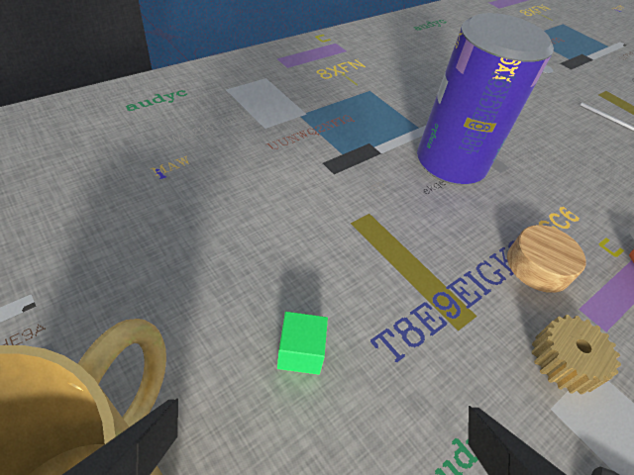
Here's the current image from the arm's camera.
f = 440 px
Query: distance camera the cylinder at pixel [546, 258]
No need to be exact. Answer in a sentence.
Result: Looking through the camera, the cylinder at pixel [546, 258] is about 31 cm away.
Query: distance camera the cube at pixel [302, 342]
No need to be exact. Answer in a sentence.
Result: Looking through the camera, the cube at pixel [302, 342] is about 24 cm away.
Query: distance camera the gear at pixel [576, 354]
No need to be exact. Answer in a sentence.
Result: Looking through the camera, the gear at pixel [576, 354] is about 26 cm away.
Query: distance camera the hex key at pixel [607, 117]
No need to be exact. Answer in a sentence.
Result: Looking through the camera, the hex key at pixel [607, 117] is about 48 cm away.
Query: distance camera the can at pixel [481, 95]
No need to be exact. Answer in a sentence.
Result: Looking through the camera, the can at pixel [481, 95] is about 31 cm away.
